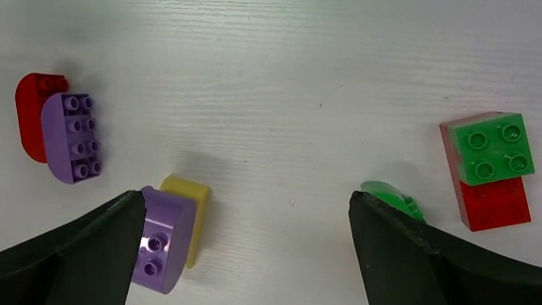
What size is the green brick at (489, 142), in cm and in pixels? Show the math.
True span ≈ 3.3 cm
Endpoints: (484, 117), (498, 180)
Apparent span = √((498 − 484)² + (180 − 117)²) = 65 px
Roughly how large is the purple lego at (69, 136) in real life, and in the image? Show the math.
True span ≈ 6.1 cm
Endpoints: (64, 94), (76, 181)
Apparent span = √((76 − 64)² + (181 − 94)²) = 88 px
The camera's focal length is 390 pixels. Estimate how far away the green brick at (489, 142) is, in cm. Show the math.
Depth = focal length × true span ÷ apparent span = 390 × 3.3 ÷ 65 = 19.8 cm
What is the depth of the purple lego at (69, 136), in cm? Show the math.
Depth = focal length × true span ÷ apparent span = 390 × 6.1 ÷ 88 = 27.0 cm
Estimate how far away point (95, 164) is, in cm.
29.3
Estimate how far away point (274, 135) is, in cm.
26.2
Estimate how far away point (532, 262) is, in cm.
23.3
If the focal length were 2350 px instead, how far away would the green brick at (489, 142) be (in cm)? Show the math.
Depth = focal length × true span ÷ apparent span = 2350 × 3.3 ÷ 65 = 119.3 cm
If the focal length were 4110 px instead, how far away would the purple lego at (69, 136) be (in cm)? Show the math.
Depth = focal length × true span ÷ apparent span = 4110 × 6.1 ÷ 88 = 284.9 cm
